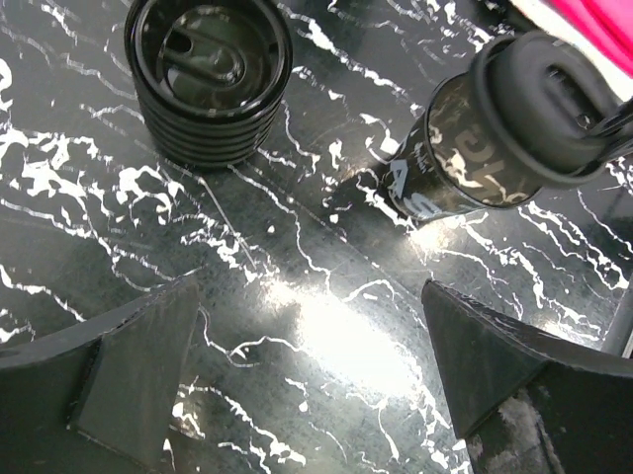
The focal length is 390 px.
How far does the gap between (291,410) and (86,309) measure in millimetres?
149

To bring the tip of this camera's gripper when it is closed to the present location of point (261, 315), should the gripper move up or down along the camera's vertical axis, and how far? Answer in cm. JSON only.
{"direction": "down", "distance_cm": 3.3}

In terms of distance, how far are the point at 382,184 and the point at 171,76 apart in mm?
170

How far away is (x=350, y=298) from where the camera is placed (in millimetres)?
287

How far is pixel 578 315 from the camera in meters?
0.33

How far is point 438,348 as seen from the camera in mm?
134

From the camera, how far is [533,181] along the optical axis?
185mm

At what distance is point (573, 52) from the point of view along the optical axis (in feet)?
0.64

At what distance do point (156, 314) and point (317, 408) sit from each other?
19.2 cm

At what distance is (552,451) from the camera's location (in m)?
0.07

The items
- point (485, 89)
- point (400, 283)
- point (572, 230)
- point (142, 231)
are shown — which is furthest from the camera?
point (572, 230)

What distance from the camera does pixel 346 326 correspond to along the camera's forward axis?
28.3 centimetres

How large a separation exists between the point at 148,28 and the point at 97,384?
0.20 metres

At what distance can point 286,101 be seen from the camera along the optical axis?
302 mm

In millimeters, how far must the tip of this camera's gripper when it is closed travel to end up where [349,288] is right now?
142

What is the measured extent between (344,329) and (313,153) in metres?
0.14

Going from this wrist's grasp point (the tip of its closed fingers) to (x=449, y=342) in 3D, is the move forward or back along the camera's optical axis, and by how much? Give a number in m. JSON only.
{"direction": "back", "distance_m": 0.026}

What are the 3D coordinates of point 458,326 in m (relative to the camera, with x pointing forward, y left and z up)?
(0.117, -0.043, -0.026)

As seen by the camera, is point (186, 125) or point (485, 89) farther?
point (186, 125)

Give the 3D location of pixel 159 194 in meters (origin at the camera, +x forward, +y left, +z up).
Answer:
(0.267, 0.110, 0.032)

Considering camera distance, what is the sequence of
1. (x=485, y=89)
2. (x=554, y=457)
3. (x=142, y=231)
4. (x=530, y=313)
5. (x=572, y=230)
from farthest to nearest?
(x=572, y=230)
(x=530, y=313)
(x=142, y=231)
(x=485, y=89)
(x=554, y=457)

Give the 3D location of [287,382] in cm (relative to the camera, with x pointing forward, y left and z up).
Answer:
(26.5, 2.1, -9.8)

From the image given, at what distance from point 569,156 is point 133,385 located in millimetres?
196

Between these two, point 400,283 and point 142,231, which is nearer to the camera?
point 142,231

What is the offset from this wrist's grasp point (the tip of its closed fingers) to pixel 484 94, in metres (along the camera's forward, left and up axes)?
(0.031, -0.080, 0.088)

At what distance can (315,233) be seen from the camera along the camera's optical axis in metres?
0.29

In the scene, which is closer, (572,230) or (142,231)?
(142,231)
